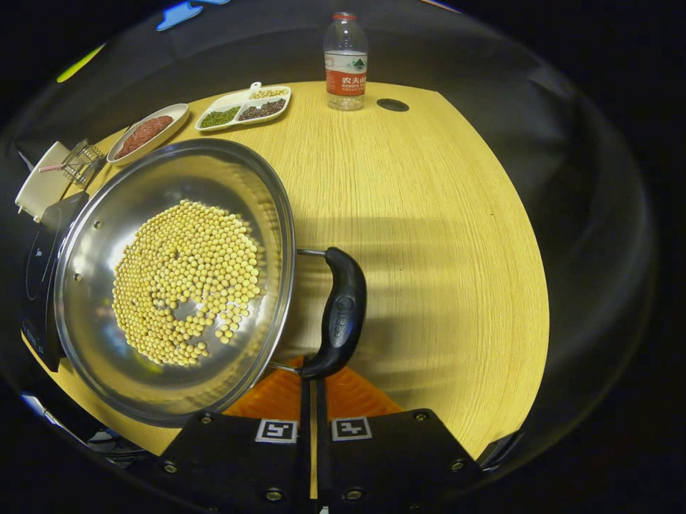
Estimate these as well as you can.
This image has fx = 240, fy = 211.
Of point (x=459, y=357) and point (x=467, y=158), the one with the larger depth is point (x=467, y=158).
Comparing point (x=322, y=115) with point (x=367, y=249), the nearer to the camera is point (x=367, y=249).
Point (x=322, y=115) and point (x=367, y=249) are 26.3 centimeters apart.
